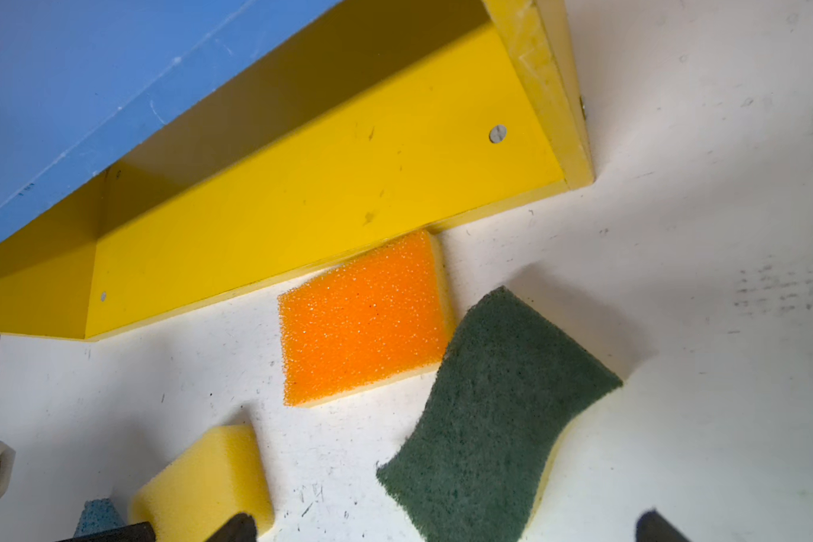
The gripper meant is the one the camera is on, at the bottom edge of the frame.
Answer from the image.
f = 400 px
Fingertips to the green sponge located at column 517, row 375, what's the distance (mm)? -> 89
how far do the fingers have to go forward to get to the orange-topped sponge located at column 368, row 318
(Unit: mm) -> 136
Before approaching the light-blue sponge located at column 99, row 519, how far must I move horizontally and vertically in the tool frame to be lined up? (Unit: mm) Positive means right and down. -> [-292, 210]
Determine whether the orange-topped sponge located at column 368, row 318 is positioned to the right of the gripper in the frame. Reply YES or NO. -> NO
